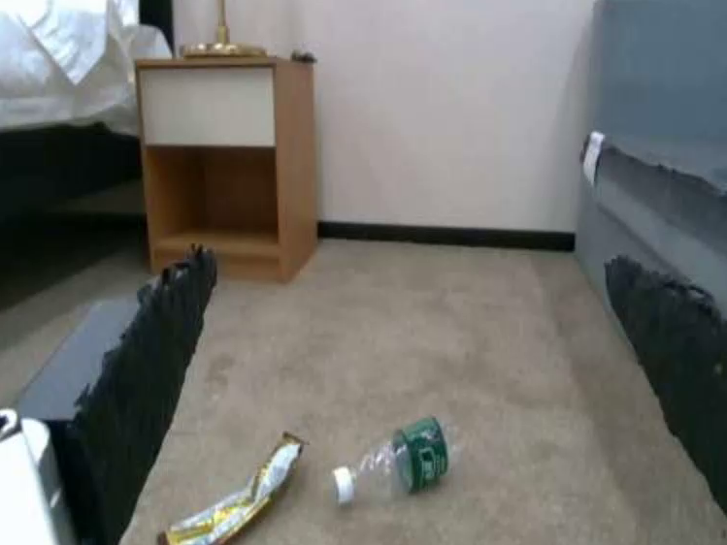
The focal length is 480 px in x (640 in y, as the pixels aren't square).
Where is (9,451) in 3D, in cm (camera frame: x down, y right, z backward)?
(1.9, -4.9, -6.6)

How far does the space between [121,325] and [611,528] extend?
64.2 centimetres

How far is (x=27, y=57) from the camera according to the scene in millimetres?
964

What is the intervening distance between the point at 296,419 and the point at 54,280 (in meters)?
0.926

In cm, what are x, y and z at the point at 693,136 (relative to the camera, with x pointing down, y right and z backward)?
(-26.2, 84.5, -118.3)

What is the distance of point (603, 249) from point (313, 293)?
71.9cm

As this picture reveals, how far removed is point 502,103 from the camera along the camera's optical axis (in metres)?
1.454

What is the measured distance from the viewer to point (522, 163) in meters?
1.477

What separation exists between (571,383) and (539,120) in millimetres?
792

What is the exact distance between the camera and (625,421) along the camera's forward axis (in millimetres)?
751

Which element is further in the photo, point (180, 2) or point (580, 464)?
point (180, 2)

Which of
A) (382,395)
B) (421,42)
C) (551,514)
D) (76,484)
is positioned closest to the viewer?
(76,484)

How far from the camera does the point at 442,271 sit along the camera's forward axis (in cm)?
136.2

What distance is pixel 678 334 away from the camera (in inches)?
3.78

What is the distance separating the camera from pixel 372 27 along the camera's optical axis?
58.72 inches

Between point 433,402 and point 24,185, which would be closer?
point 433,402

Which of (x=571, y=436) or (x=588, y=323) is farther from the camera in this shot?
(x=588, y=323)

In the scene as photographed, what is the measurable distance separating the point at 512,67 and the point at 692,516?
1.099m

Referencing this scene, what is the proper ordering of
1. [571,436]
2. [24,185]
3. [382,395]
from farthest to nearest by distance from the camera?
[24,185], [382,395], [571,436]

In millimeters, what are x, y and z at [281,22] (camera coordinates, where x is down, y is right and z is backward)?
(-616, -267, -1542)

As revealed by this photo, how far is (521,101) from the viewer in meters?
1.443

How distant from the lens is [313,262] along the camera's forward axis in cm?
143.9

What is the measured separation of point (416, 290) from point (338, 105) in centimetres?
59.2
